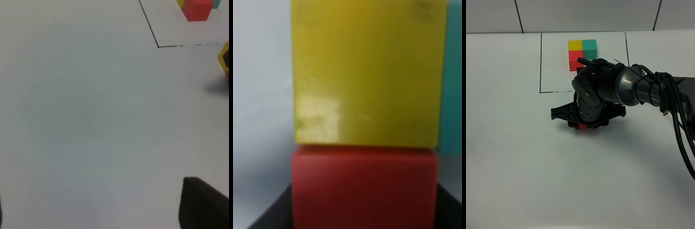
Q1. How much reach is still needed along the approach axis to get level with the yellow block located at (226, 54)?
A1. 26.5 cm.

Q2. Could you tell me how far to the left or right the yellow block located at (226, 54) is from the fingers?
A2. Right by 20.9 cm.

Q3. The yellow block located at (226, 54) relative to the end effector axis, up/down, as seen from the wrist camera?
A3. Up by 1.4 cm.

